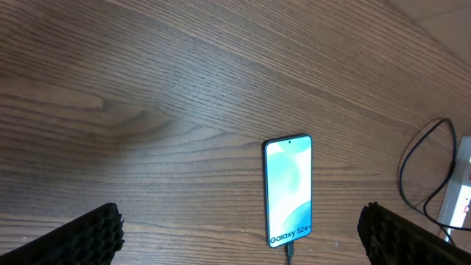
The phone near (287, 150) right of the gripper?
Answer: yes
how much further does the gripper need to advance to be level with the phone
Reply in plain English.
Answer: Moving straight along its axis, the tool tip reaches the level of the phone after 20.4 centimetres.
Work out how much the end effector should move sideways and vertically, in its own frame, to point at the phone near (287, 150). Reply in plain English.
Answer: To line the gripper up with the phone near (287, 150) in its own frame, it should move 6.8 centimetres right and 8.8 centimetres down.
